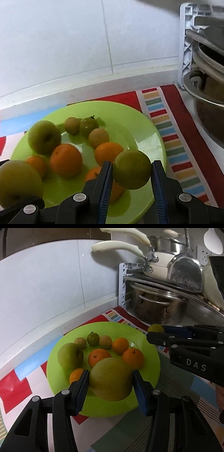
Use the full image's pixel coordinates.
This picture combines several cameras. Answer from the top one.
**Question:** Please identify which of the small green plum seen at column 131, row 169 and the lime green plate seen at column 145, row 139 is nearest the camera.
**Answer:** The small green plum

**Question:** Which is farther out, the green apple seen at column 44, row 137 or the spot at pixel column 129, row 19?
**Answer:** The spot at pixel column 129, row 19

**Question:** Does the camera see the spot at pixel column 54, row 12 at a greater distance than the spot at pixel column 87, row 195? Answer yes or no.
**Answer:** Yes

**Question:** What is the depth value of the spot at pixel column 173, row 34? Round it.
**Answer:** 0.27 m

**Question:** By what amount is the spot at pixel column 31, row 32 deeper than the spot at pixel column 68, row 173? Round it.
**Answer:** 0.05 m

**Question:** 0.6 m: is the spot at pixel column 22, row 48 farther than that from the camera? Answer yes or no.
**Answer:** No

